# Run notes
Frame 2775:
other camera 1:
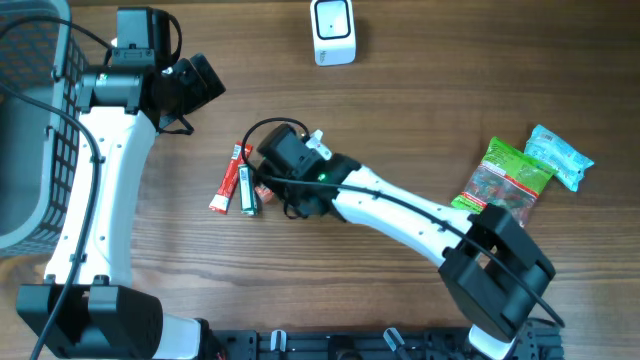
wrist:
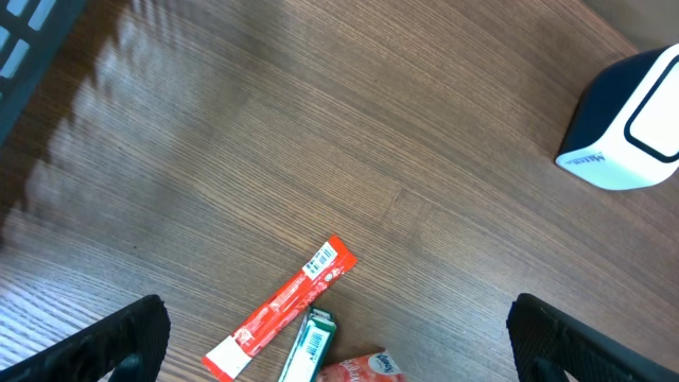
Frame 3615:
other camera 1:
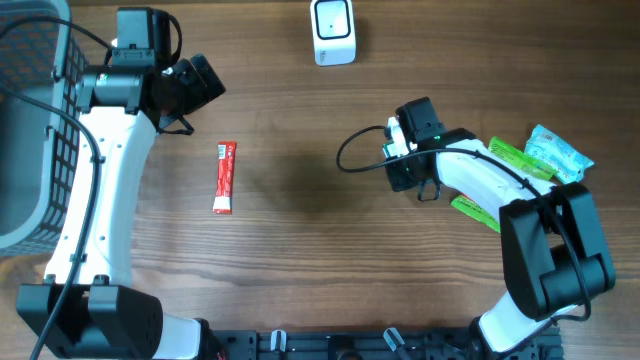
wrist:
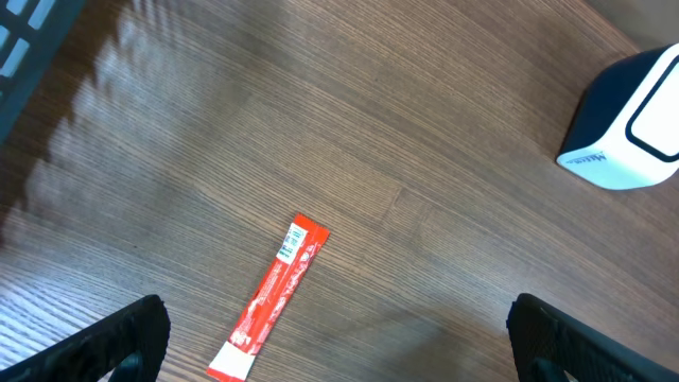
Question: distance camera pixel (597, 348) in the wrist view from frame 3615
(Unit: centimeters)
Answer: 6.5 cm

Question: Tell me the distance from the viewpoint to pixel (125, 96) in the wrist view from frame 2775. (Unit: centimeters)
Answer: 28.0 cm

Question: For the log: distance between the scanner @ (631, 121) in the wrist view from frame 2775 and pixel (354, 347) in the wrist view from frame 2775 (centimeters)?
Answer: 32.6 cm

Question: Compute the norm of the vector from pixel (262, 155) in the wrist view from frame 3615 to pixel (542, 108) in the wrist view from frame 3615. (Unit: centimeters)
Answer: 30.0 cm

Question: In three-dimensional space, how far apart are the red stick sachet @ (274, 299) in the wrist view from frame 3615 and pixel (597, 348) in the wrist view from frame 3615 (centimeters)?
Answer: 27.3 cm

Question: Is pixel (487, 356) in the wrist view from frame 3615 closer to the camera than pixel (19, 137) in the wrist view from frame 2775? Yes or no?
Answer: no

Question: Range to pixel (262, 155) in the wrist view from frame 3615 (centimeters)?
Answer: 30.6 cm

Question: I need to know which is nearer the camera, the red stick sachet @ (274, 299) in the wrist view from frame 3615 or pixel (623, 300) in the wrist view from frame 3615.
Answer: the red stick sachet @ (274, 299) in the wrist view from frame 3615

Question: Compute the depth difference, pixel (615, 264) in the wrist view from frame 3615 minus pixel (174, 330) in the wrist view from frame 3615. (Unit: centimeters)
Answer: 10.1 cm

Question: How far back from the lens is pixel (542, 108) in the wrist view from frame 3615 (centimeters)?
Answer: 37.0 cm

